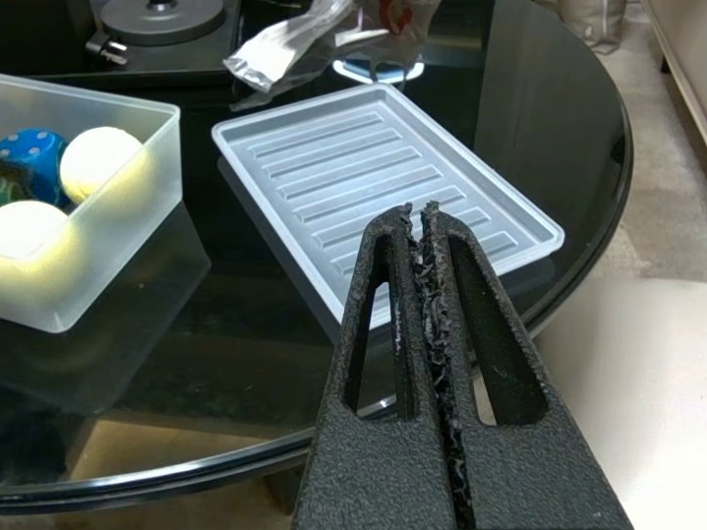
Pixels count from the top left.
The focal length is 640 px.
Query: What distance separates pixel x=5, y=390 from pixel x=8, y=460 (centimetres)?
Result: 5.1 centimetres
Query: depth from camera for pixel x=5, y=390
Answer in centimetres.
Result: 38.7 centimetres
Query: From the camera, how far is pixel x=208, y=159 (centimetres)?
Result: 55.7 centimetres
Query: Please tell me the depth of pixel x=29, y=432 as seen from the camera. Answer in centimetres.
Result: 36.7 centimetres
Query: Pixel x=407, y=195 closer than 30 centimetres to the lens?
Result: No
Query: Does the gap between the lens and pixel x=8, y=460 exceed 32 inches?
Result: No
